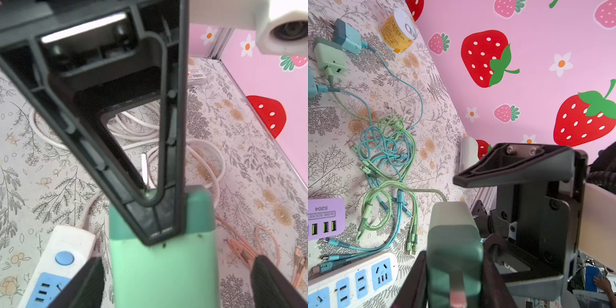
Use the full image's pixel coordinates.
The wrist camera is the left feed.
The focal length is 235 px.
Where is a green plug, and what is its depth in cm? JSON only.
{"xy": [165, 281], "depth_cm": 8.7}
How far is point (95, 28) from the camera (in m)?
0.07
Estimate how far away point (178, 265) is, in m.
0.09
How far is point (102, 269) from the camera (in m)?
0.09
